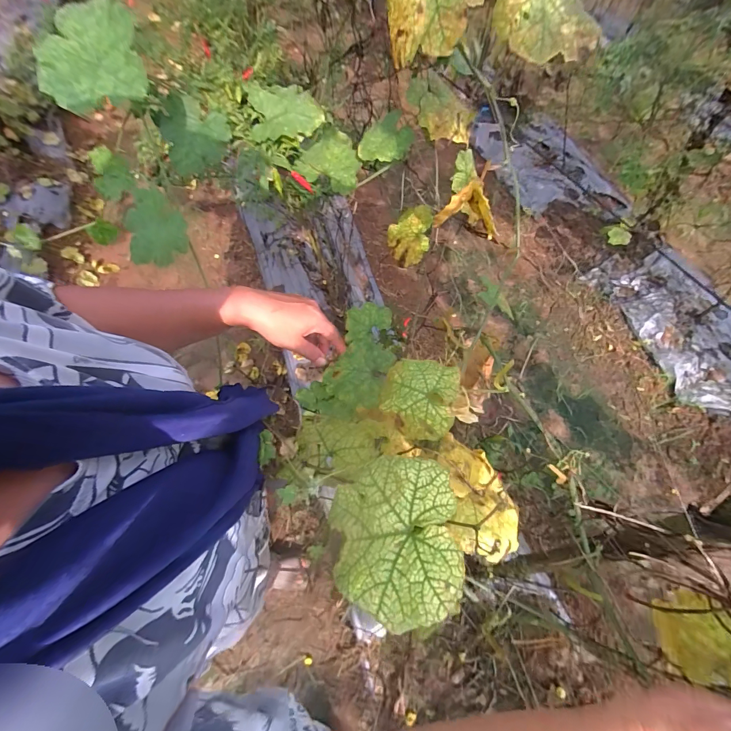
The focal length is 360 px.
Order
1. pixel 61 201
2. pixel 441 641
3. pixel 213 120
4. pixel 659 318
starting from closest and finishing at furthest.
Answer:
1. pixel 213 120
2. pixel 441 641
3. pixel 659 318
4. pixel 61 201

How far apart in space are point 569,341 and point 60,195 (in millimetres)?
2492

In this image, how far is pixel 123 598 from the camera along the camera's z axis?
162 mm

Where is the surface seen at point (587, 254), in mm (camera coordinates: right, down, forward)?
(1099, -549, 1785)

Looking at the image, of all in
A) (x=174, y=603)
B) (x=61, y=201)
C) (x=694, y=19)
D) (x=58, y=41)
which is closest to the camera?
(x=174, y=603)

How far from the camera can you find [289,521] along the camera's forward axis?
1.240 metres

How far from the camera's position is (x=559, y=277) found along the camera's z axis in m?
1.762

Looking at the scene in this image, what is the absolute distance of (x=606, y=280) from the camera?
1692mm

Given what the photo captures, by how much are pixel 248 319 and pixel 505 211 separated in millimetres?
1974

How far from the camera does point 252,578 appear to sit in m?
0.381

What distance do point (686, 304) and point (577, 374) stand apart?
1.879ft

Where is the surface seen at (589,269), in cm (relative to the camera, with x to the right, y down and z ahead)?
(108.6, -46.6, 175.0)

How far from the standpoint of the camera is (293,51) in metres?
0.886

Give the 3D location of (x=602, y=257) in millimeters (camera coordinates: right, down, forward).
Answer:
(1154, -529, 1756)

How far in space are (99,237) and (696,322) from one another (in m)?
2.085

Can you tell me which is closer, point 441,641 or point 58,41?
point 58,41

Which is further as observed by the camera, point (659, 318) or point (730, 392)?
point (659, 318)

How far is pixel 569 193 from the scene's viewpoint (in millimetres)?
1941

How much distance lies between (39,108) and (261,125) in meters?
2.248

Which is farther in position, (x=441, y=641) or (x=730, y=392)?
(x=730, y=392)

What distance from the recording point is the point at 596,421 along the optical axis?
4.837 feet

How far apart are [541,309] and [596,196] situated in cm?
81.7

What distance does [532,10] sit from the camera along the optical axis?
1.070ft
